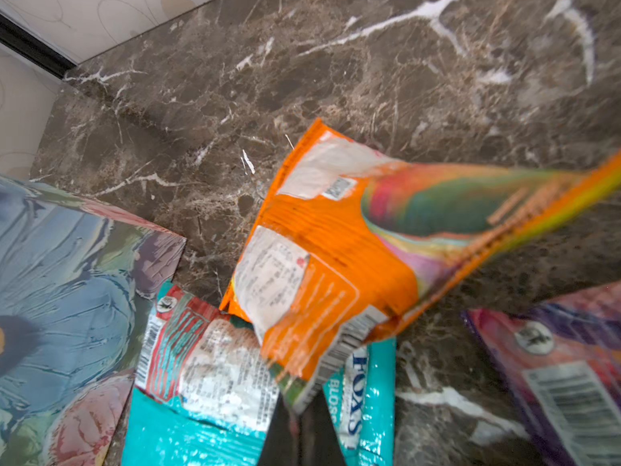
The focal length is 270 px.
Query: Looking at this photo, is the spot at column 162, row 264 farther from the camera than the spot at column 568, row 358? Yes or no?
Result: Yes
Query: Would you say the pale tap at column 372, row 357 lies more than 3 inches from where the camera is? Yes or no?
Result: I'd need a view that shows the pale tap, and this one doesn't.
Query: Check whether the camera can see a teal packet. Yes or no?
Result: Yes
